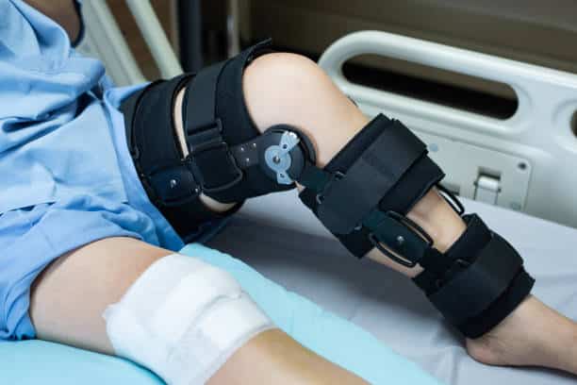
Tell me how far into the scene the brace buckle at (410,227) sits, measured from the camera. (Unit: cm) Roughly is fine.
122
Check whether the distance from the camera to the knee brace at (341,192) exceeds 60 centimeters. Return a boolean.
True
Depth of the point at (354,292) from the viewer, in cm? Roughly is fine.
136
Let me know the depth of the point at (334,103). (Unit: cm) Roughly is fine.
124
